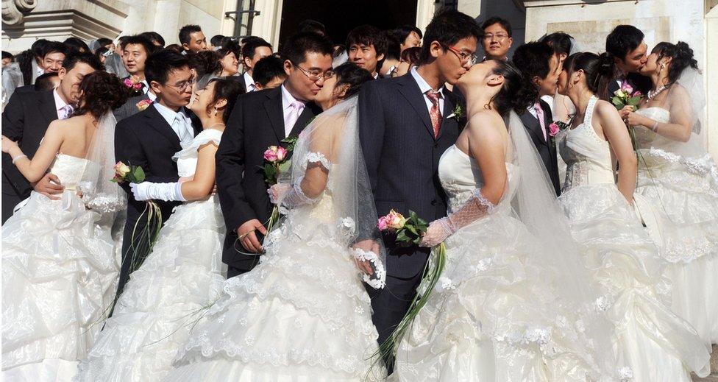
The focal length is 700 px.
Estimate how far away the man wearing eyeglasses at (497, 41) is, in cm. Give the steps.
Edges: (497, 16), (497, 59)
True span ≈ 34.9 cm
Span in the image = 59 - 16 = 43 px
Distance from the camera = focal length × true span / span in the image = 700 × 34.9 / 43 = 568.1 cm
